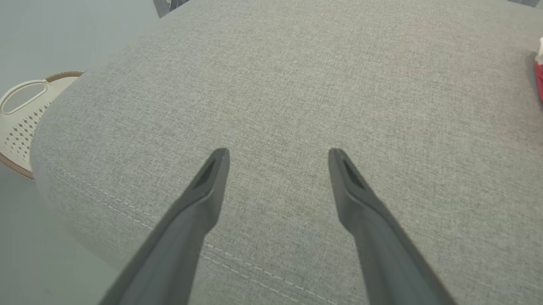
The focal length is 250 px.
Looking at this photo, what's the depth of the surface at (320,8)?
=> 26.9 cm
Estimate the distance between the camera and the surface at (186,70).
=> 21.0 cm
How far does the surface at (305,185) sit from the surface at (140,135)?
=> 12.1 cm
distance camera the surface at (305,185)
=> 15.2 cm
